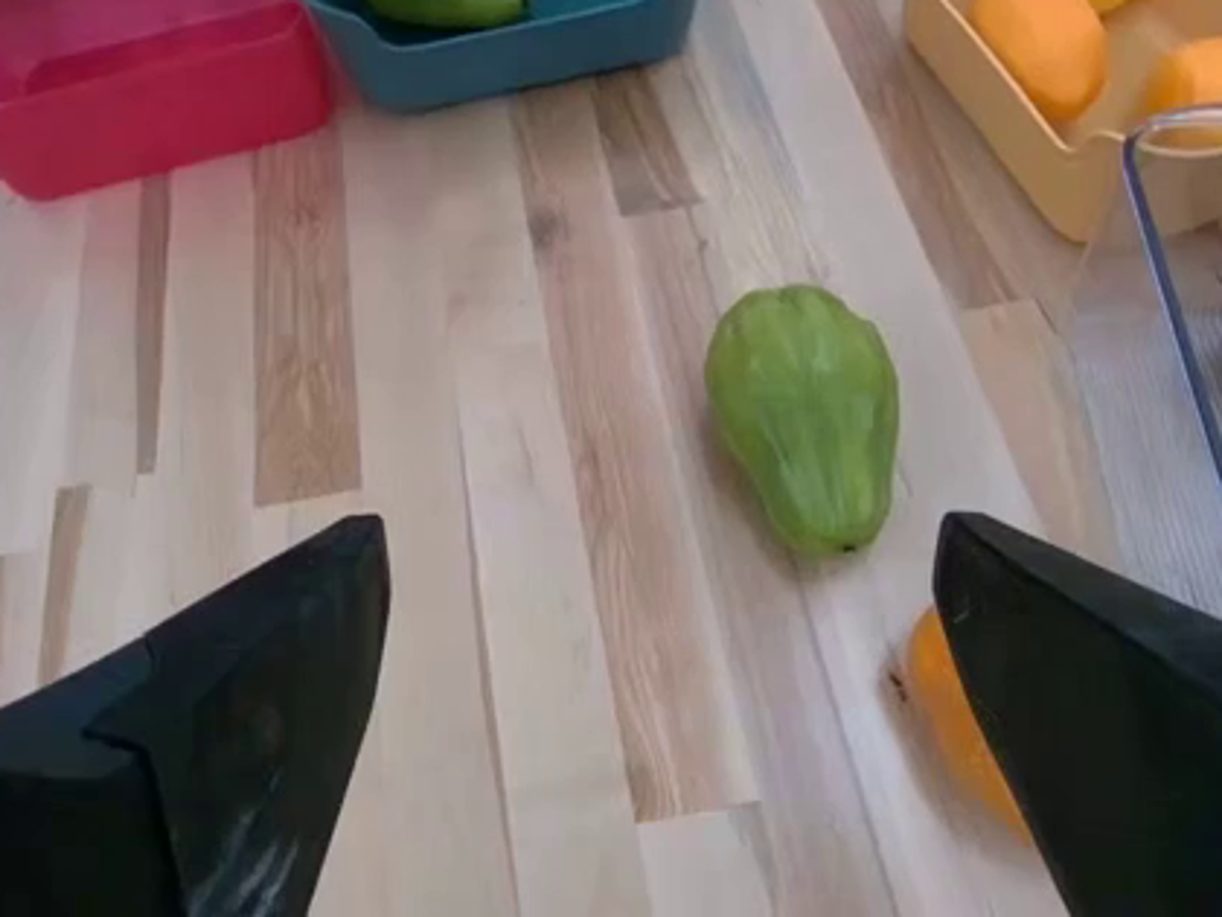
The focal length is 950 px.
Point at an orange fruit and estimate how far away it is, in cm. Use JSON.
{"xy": [1034, 13], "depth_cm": 42.1}
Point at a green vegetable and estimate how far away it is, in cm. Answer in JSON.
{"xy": [801, 368], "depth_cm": 34.6}
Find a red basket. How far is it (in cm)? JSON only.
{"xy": [187, 71], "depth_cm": 43.8}
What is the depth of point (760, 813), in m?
0.324
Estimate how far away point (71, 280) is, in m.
0.462
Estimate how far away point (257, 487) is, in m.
0.399
